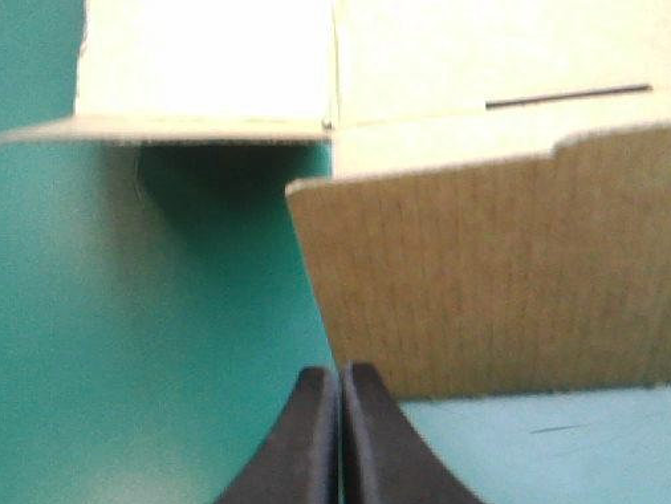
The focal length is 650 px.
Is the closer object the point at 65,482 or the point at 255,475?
the point at 255,475

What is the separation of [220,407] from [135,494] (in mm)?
40

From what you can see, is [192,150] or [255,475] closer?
[255,475]

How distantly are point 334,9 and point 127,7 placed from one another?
0.086 metres

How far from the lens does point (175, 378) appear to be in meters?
0.238

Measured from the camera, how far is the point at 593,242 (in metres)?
0.166

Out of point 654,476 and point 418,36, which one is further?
point 418,36

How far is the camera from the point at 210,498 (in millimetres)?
223

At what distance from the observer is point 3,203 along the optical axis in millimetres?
271

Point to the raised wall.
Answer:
(535, 276)

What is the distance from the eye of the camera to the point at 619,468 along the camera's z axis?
0.212 m

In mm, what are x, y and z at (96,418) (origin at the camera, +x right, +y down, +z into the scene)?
(-86, 60, 237)

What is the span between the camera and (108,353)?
0.244 metres

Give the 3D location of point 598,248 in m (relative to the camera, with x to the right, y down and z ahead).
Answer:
(0.067, -0.001, 0.168)

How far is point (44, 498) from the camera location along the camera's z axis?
230 millimetres

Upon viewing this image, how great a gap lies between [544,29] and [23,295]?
0.759ft

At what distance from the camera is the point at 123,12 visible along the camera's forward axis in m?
0.245

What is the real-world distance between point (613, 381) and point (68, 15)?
0.891 feet
